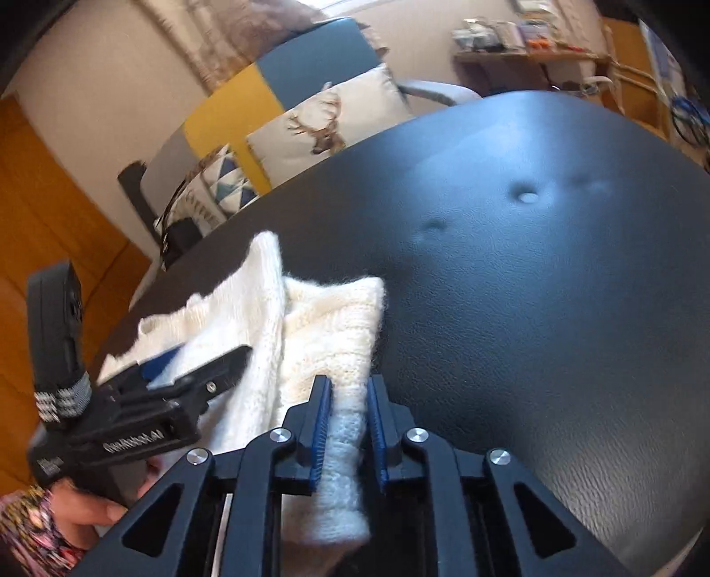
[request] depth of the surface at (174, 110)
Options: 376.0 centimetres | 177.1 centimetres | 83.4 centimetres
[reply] 83.4 centimetres
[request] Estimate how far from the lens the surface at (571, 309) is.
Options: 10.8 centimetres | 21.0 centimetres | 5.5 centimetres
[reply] 10.8 centimetres
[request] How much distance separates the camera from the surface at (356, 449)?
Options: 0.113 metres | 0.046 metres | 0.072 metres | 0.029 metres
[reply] 0.113 metres
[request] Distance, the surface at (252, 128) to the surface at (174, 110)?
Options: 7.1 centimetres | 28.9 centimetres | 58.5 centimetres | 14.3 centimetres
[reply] 58.5 centimetres
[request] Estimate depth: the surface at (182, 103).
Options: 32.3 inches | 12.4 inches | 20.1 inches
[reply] 32.3 inches
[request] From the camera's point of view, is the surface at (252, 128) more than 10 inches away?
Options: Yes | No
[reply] Yes
